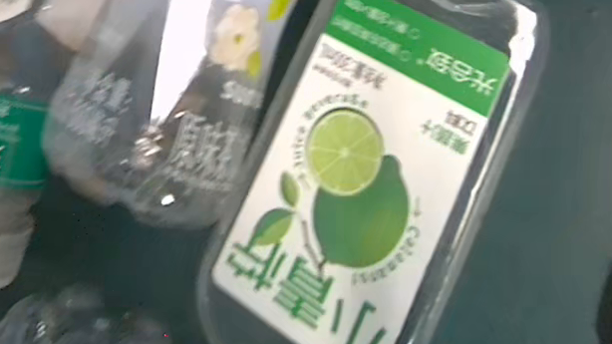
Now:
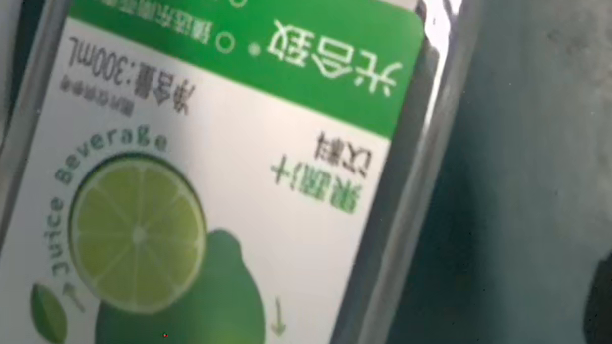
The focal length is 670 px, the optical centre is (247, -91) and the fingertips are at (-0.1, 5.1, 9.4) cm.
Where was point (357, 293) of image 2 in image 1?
[463, 197]
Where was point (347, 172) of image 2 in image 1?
[462, 132]
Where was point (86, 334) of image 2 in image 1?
[308, 202]
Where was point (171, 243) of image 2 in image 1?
[362, 159]
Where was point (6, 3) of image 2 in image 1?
[279, 27]
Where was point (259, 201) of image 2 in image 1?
[413, 143]
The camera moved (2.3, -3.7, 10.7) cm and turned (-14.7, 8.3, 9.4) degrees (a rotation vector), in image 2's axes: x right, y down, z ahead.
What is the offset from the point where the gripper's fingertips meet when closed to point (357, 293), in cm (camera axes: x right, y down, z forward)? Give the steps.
Match in image 1: (463, 197)
Lens distortion: small
With the camera's turn undone = (463, 197) rotated by (14.7, -8.3, -9.4) degrees = (376, -23)
Parallax in y = -23 − 293 = -316 px
Pixels from centre = -23 − (-91) = 68 px
Depth = (focal length × move down − pixels from centre × move ahead) / parallax = (670 × (-3.7) − 68 × 10.7) / (-316) = (-2479 − 727.6) / (-316) = -3206.6 / (-316) = 10.1 cm
Right of the camera ≈ 1.7 cm
Down from the camera ≈ 5.3 cm
From the fingertips = (right, down, depth) − fingertips = (1.7, 5.3, 10.1) − (-0.1, 5.1, 9.4) = (1.8, 0.2, 0.7) cm
Between the fingers? maybe
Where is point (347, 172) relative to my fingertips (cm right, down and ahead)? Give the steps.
Match in image 1: (462, 132)
Lens distortion: small
With the camera's turn undone = (462, 132) rotated by (14.7, -8.3, -9.4) degrees = (369, -79)
Parallax in y = -79 − 172 = -251 px
Pixels from centre = -79 − (-91) = 12 px
Depth = (focal length × move down − pixels from centre × move ahead) / parallax = (670 × (-3.7) − 12 × 10.7) / (-251) = (-2479 − 128.4) / (-251) = -2607.4 / (-251) = 10.4 cm
Right of the camera ≈ 1.5 cm
Down from the camera ≈ 3.8 cm
From the fingertips = (right, down, depth) − fingertips = (1.5, 3.8, 10.4) − (-0.1, 5.1, 9.4) = (1.6, -1.3, 1.0) cm
Between the fingers? maybe
